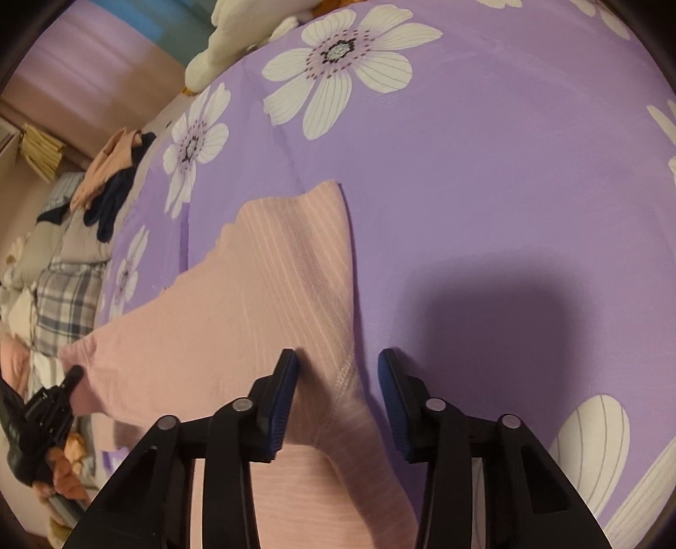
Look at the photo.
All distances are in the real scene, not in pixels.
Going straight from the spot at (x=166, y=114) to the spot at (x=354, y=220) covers 1068 millimetres.
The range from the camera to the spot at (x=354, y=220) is 154 millimetres.
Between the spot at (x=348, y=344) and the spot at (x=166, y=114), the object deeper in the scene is the spot at (x=166, y=114).
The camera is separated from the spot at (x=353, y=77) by 189 millimetres.
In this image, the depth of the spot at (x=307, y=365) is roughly 126 millimetres.
